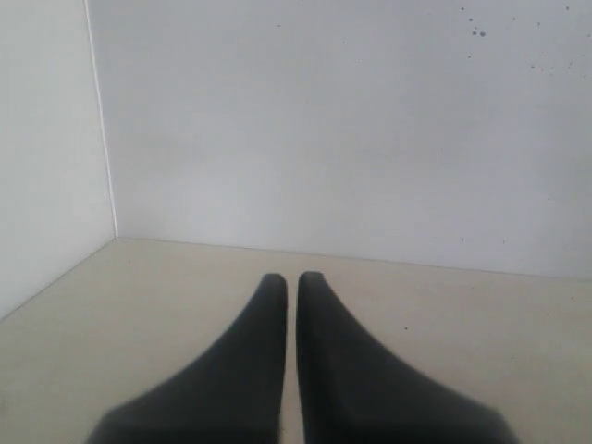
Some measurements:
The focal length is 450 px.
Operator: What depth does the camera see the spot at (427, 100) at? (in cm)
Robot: Approximately 59.1 centimetres.
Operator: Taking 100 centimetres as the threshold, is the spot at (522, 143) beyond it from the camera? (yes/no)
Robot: No.
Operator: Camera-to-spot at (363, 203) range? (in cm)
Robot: Approximately 65.8 centimetres.
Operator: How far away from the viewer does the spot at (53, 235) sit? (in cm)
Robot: Approximately 61.8 centimetres.
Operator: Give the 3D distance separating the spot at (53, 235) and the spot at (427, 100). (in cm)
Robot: Approximately 52.8 centimetres.
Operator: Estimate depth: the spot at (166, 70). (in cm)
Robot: Approximately 64.9 centimetres.
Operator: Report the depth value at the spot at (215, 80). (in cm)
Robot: Approximately 63.8 centimetres.
